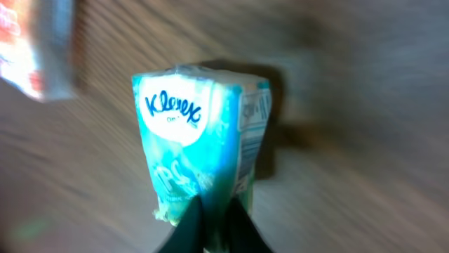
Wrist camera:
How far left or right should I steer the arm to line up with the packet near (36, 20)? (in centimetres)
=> Left 9.7 cm.
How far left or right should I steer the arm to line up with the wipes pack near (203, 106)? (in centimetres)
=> Left 0.6 cm.
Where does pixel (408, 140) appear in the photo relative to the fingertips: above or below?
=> Above.
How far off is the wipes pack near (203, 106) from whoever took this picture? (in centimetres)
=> 7.9 cm.
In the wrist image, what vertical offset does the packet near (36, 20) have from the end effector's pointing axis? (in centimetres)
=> Up 7.2 cm.
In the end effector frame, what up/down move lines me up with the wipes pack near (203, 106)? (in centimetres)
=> Up 4.4 cm.
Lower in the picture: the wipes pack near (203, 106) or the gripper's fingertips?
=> The gripper's fingertips.
